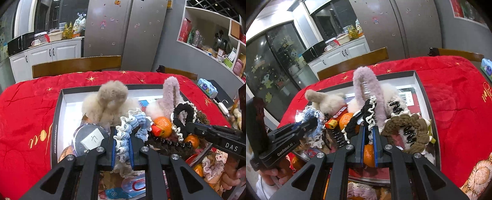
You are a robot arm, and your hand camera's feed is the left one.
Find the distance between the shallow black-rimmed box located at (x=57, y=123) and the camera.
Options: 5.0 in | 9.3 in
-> 5.0 in
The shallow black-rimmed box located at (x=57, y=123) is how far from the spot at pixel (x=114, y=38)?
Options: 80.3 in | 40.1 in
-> 40.1 in
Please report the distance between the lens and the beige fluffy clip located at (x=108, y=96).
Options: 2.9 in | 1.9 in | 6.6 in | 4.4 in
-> 4.4 in
